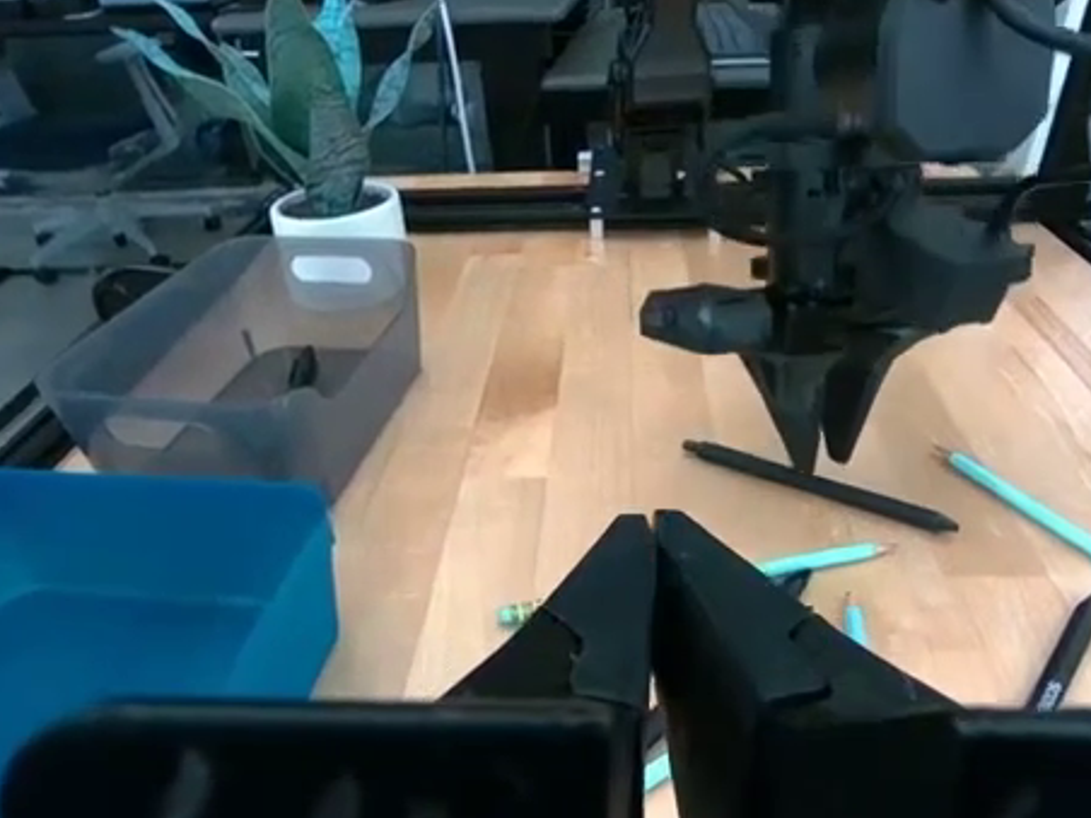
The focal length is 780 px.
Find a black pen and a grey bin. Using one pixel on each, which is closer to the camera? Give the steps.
Black pen: pixel (1058, 676), depth: about 30.3 cm
Grey bin: pixel (242, 377), depth: about 51.8 cm
Depths: 30.3 < 51.8
Closer to the camera: black pen
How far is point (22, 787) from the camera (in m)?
0.036
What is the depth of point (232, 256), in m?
0.510
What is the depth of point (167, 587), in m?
0.359
